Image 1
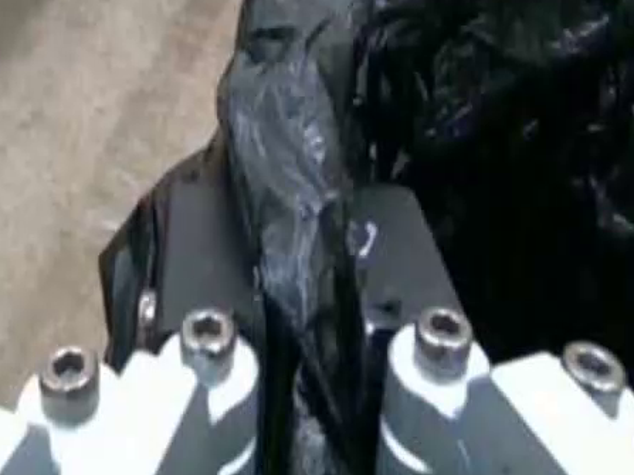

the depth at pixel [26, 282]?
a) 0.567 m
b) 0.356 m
a
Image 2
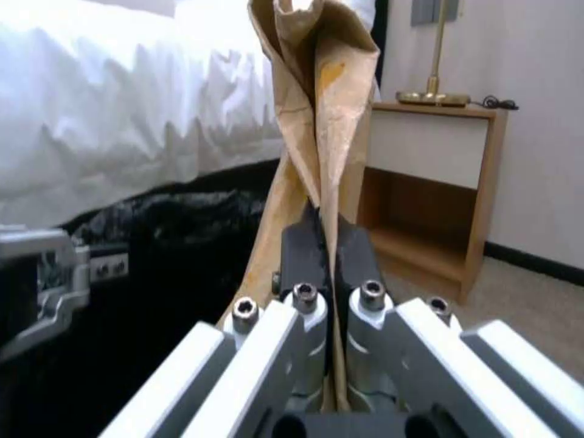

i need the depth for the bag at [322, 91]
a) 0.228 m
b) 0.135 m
b
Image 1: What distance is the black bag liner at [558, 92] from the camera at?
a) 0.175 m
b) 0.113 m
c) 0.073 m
a
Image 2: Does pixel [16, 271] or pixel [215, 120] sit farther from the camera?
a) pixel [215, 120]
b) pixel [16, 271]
a
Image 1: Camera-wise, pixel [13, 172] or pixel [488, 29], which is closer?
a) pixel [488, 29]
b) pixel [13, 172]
a
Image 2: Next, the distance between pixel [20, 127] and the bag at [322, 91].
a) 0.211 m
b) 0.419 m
b
